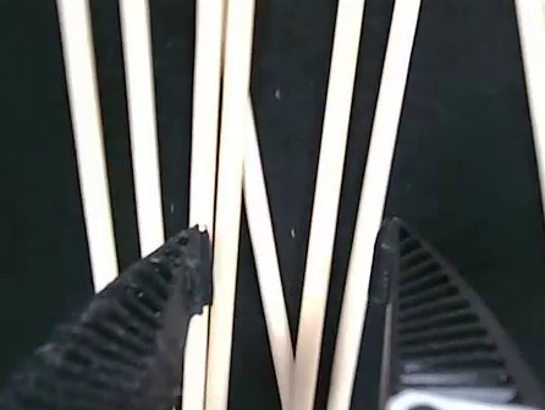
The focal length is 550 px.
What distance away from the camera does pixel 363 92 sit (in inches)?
5.42

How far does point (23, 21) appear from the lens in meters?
0.123

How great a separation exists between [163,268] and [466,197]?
3.27 inches

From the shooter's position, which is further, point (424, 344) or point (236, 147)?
point (236, 147)

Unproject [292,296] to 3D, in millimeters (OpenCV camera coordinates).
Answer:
(5, 24, 149)

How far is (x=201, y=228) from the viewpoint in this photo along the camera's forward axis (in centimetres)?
13.9

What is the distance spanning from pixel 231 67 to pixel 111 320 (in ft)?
0.212

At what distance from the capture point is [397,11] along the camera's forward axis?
5.24 inches

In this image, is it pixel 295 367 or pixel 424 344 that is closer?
pixel 424 344

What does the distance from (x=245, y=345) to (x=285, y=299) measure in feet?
0.054

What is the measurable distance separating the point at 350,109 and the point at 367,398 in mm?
80

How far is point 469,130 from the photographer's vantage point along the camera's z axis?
0.473 feet

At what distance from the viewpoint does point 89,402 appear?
8.4 centimetres

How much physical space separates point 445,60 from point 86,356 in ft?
0.350

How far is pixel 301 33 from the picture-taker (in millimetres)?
132

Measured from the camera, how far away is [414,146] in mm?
143

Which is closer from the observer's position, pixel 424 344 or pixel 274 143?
pixel 424 344

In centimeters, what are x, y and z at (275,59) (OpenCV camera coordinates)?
(0.1, -3.5, 13.2)

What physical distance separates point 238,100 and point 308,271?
48 millimetres

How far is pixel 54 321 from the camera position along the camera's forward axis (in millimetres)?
142

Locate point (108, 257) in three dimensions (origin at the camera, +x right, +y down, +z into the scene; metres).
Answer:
(-0.041, 0.013, 0.138)
